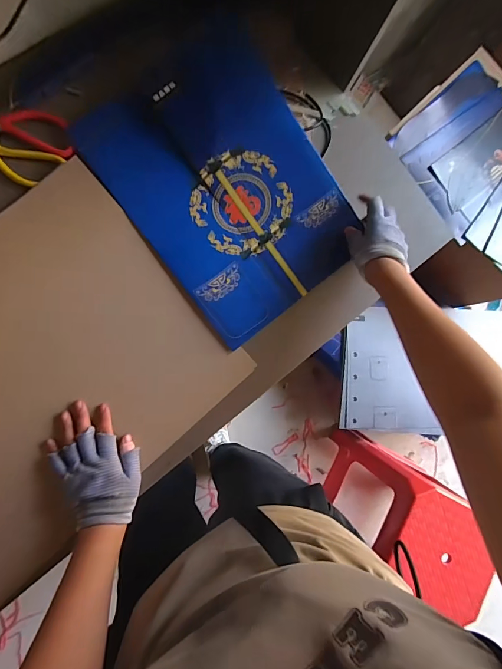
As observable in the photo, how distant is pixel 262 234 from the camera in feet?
1.763

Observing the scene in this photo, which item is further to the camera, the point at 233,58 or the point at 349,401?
the point at 349,401

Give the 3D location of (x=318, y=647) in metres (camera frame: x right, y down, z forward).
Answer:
(0.037, 0.172, 0.198)

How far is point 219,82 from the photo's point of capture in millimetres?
497

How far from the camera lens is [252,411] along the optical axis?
4.085 feet

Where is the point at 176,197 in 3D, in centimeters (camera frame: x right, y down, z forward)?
(-10.8, -19.9, 51.4)

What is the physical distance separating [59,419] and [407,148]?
99.4 cm

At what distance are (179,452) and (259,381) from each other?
0.153 metres

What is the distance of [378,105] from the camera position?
56.32 inches

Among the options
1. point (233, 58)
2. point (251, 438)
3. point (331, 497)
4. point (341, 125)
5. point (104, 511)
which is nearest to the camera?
point (104, 511)

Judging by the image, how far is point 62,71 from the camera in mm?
500

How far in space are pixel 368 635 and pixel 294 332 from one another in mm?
384

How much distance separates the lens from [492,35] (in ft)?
3.521

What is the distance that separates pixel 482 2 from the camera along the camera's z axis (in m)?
1.028

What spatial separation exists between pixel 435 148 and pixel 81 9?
0.845m

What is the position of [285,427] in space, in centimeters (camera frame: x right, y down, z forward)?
(12.3, 32.7, 125.6)

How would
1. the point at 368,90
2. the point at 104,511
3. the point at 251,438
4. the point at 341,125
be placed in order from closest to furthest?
1. the point at 104,511
2. the point at 341,125
3. the point at 251,438
4. the point at 368,90

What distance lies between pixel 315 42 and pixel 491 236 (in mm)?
676

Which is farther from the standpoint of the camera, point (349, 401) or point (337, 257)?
point (349, 401)

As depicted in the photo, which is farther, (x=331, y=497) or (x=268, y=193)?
(x=331, y=497)

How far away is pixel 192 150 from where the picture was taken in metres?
0.510

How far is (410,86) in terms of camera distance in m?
1.296

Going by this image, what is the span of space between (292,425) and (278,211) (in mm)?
886
